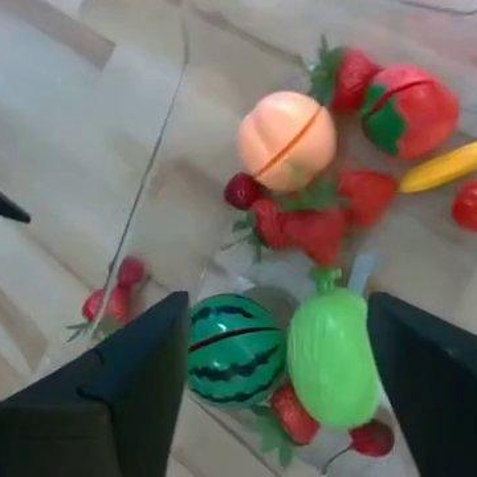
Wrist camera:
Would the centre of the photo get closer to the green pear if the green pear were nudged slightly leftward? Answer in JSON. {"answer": "yes"}
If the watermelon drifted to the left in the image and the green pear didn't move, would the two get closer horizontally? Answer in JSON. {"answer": "no"}
